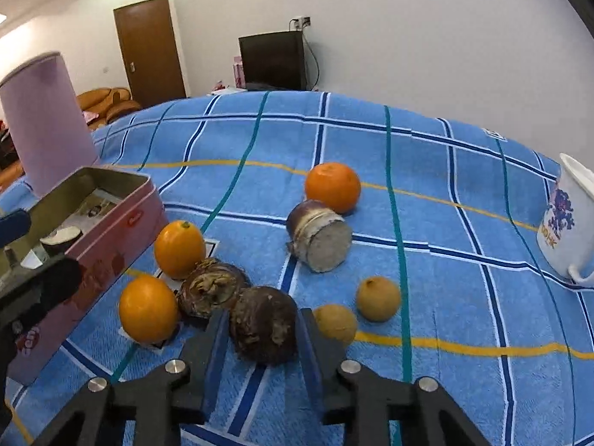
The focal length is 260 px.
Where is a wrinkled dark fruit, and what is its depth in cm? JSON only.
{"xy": [262, 316], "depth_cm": 11.8}
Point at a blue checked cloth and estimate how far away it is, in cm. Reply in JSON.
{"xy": [474, 252], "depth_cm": 16.1}
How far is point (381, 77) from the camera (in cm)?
105.9
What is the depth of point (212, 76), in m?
2.698
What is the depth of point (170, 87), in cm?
352.5
